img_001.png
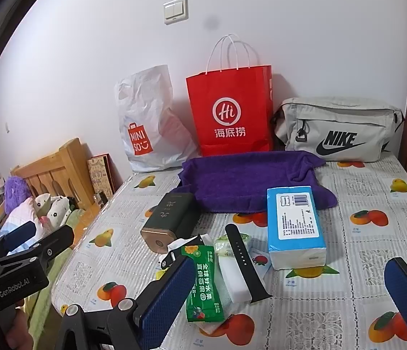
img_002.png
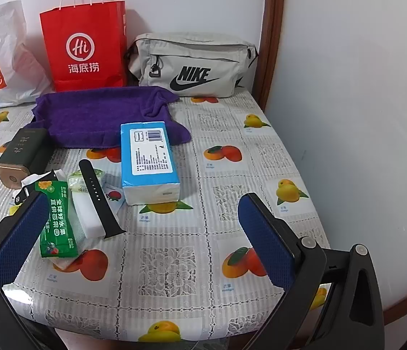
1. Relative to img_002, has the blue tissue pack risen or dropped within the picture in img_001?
Dropped
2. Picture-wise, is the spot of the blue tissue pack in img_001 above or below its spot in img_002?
Below
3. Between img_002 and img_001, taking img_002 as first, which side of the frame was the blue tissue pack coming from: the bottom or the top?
The top
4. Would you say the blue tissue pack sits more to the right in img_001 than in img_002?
Yes
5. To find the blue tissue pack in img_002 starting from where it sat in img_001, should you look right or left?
Left
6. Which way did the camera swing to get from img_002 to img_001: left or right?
Left
